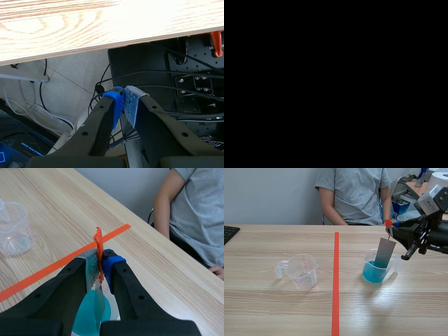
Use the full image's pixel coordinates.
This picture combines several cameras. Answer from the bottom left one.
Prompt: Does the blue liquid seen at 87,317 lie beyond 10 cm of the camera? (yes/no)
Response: yes

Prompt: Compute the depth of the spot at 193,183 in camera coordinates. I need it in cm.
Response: about 59 cm

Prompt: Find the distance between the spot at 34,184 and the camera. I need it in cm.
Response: about 49 cm

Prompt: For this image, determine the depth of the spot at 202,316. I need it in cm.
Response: about 30 cm

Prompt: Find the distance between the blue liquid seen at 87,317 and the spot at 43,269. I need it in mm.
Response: about 151 mm

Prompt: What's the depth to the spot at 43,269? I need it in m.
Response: about 0.30 m

